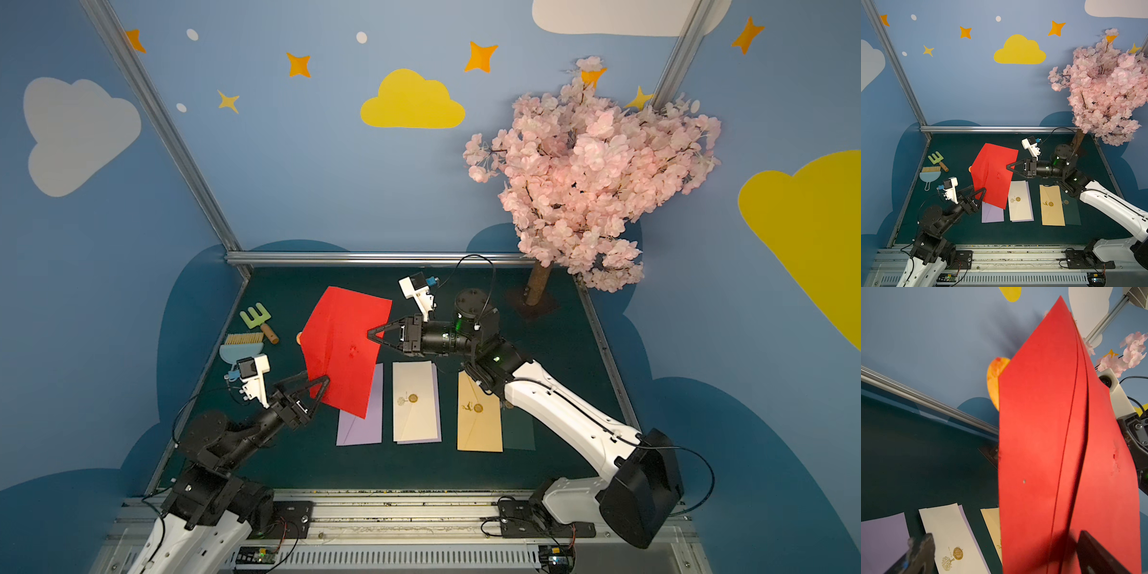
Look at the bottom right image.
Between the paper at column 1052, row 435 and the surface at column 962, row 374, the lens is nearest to the paper at column 1052, row 435.
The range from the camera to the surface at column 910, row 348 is 499 mm.
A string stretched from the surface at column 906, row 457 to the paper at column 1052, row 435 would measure 434 mm.
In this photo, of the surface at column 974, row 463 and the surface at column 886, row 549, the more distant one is the surface at column 974, row 463.
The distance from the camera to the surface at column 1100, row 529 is 99 mm.
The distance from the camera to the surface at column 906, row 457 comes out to 415 mm.
